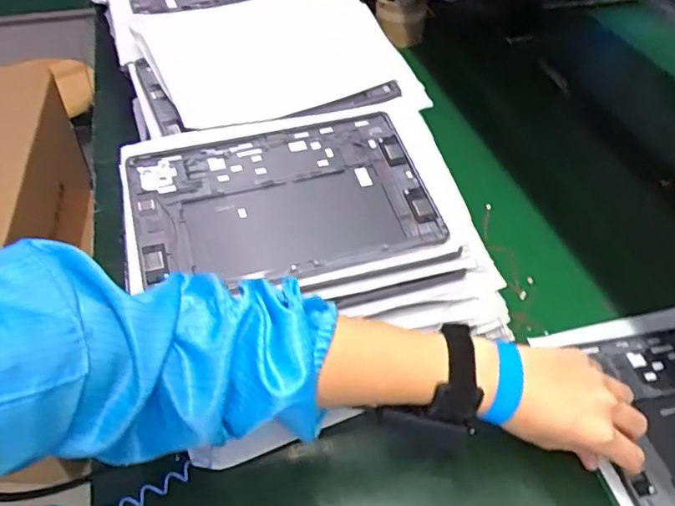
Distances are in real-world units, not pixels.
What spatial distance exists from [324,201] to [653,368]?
34.0 cm

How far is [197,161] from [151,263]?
116mm

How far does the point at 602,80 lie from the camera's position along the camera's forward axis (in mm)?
1256

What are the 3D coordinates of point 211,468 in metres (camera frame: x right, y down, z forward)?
(-0.100, 0.173, 0.472)

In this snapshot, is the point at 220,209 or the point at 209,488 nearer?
the point at 209,488

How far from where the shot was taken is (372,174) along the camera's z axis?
544mm

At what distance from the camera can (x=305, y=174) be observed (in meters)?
0.540

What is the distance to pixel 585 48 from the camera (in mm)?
1163

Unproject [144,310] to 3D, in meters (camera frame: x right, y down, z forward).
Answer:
(-0.112, 0.033, 0.343)

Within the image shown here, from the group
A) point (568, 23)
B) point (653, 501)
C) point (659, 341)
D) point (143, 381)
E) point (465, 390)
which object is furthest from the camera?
point (568, 23)

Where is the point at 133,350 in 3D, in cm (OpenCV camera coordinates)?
(-11.5, 5.5, 33.3)

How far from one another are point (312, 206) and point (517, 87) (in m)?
0.878

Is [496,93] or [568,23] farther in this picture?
[496,93]

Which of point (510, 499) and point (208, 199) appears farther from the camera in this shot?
point (208, 199)

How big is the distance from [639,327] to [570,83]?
81.2 cm

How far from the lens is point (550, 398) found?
0.421 meters

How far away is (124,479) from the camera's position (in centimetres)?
51.9

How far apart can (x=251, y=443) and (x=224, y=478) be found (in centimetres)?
3.4

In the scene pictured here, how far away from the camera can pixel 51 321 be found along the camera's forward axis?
1.039 feet

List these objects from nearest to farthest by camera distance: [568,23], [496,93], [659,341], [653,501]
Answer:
[653,501] < [659,341] < [568,23] < [496,93]

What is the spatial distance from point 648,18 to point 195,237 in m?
1.038

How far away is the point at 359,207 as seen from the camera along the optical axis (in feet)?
1.710

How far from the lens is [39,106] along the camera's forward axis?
3.759ft
